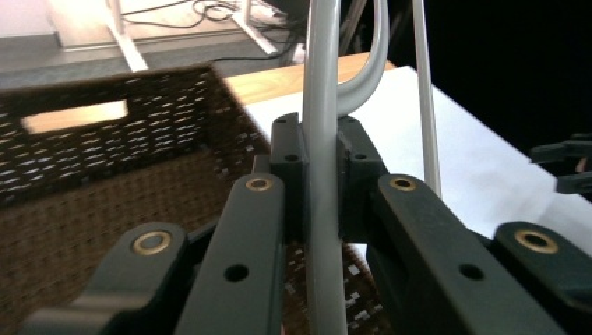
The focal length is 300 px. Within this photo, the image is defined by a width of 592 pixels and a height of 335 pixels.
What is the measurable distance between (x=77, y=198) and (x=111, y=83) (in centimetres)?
12.6

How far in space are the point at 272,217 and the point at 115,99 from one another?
291 millimetres

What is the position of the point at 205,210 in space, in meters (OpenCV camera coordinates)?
(-0.101, 0.047, 0.338)

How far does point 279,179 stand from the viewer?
0.271 feet

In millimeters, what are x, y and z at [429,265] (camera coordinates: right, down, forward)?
(24, 18, 55)

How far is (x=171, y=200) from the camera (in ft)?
1.097

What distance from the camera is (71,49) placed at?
55.21 inches

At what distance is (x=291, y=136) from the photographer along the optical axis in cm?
10.2

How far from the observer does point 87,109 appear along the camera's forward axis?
0.405 meters

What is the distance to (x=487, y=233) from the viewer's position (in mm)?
434

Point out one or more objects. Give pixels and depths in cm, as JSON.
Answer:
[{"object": "basket", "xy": [104, 182], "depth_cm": 32.7}]

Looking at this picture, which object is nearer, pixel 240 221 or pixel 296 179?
pixel 240 221

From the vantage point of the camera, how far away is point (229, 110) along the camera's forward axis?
0.313 metres

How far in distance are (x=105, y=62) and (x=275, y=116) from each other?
1.340 m

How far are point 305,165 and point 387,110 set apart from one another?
1.726 feet

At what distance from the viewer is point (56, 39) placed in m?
1.385

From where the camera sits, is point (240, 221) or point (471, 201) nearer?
point (240, 221)

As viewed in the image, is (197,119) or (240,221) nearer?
(240,221)
